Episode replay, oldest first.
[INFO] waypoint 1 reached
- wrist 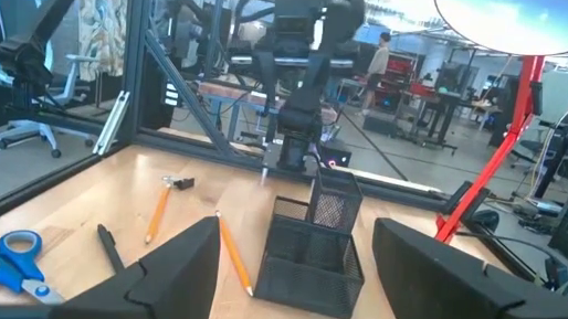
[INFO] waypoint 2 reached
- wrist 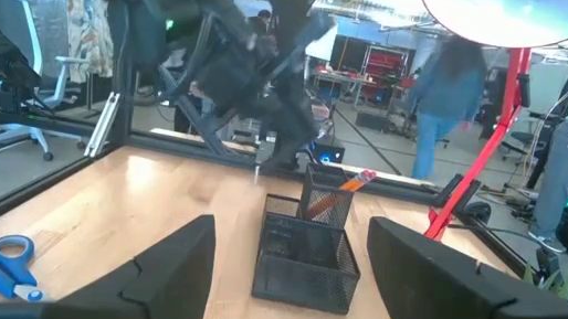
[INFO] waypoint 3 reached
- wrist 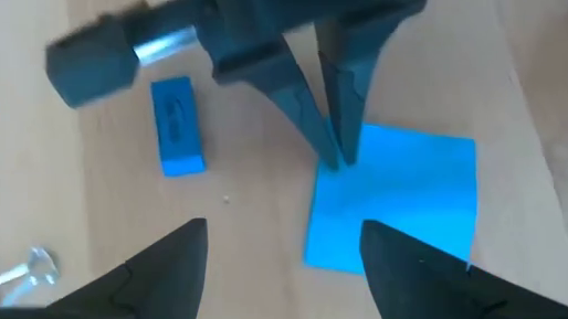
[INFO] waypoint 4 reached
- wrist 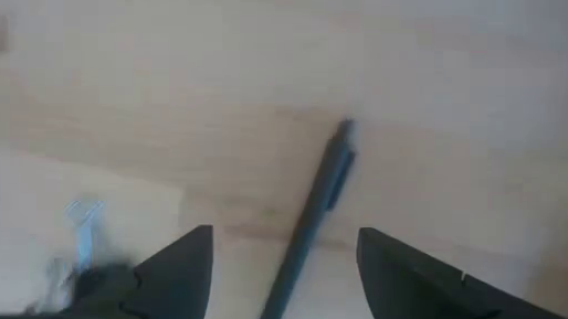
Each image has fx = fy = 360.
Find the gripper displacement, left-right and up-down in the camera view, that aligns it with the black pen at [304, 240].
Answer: Right: 0.5 inches, then down: 1.4 inches.
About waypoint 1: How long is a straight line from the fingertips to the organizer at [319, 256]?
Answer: 15.4 inches.
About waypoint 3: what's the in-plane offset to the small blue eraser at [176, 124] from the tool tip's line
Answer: Left: 2.0 inches, then up: 0.7 inches.
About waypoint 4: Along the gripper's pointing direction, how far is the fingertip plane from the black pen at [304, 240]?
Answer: 2.3 inches.
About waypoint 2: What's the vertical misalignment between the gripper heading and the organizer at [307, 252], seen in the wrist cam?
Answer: Down: 8.3 inches.
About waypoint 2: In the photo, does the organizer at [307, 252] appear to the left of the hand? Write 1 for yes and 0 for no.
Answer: 0
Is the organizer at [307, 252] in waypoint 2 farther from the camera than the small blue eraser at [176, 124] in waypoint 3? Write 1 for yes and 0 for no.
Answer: 1
